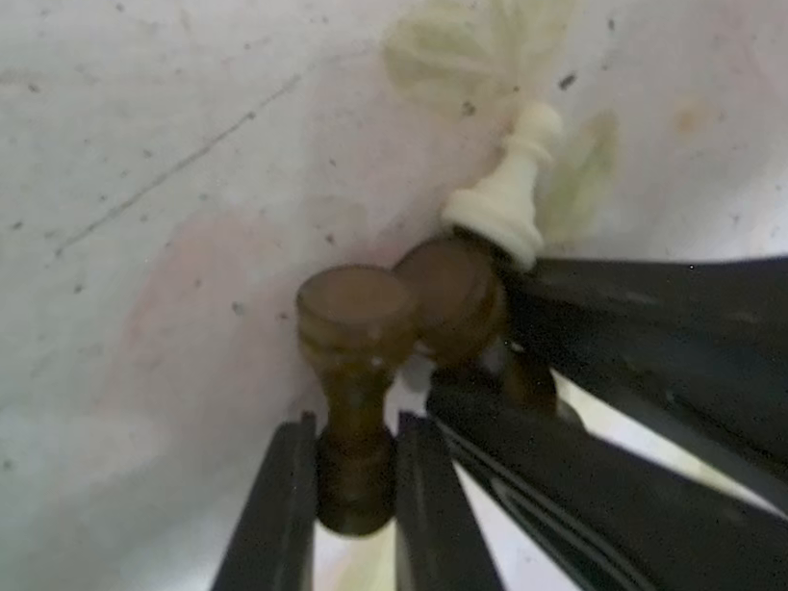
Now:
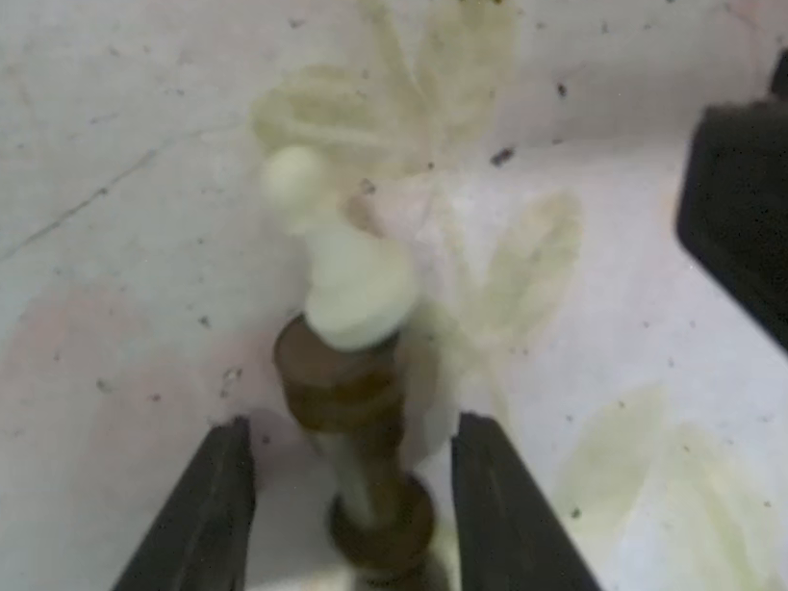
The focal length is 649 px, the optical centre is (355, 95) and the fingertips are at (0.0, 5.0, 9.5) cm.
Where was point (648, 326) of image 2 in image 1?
[654, 223]
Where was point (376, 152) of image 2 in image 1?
[477, 77]
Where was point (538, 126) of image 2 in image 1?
[593, 55]
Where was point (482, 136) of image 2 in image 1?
[555, 63]
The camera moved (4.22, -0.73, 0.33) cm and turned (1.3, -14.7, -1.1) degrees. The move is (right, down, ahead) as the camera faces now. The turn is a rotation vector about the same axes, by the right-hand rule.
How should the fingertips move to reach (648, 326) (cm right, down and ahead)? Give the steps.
Same point in image 1: (654, 223)
Lens distortion: small
Without the rotation = (654, 223) rotated by (-1.3, 14.7, 1.1) degrees = (888, 271)
Shift in x = 888 − 648 = 240 px
Pixels from centre = 888 − 355 = 533 px
Depth = (focal length × move right − pixels from centre × move ahead) ÷ shift = (649 × 4.22 − 533 × 0.33) ÷ 240 = (2738.78 − 175.89) ÷ 240 = 2562.89 ÷ 240 = 10.7 cm
Right of the camera ≈ 4.8 cm
Down from the camera ≈ 3.6 cm
Offset = (right, down, depth) − fingertips = (4.8, 3.6, 10.7) − (0.0, 5.0, 9.5) = (4.8, -1.4, 1.2) cm
Is that point where the fingertips would close? no
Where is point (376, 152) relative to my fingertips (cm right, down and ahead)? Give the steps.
Same point in image 1: (477, 77)
Lens distortion: small
Without the rotation = (477, 77) rotated by (-1.3, 14.7, 1.1) degrees = (663, 95)
Shift in x = 663 − 376 = 287 px
Pixels from centre = 663 − 355 = 308 px
Depth = (focal length × move right − pixels from centre × move ahead) ÷ shift = (649 × 4.22 − 308 × 0.33) ÷ 287 = (2738.78 − 101.64) ÷ 287 = 2637.14 ÷ 287 = 9.2 cm
Right of the camera = (x − centre x) × depth ÷ focal length = (376 − 355) × 9.2 ÷ 649 = 0.3 cm
Down from the camera = (y − centre y) × depth ÷ focal length = (152 − 95) × 9.2 ÷ 649 = 0.8 cm
Offset = (right, down, depth) − fingertips = (0.3, 0.8, 9.2) − (0.0, 5.0, 9.5) = (0.3, -4.2, -0.3) cm
Is that point where the fingertips would close? no
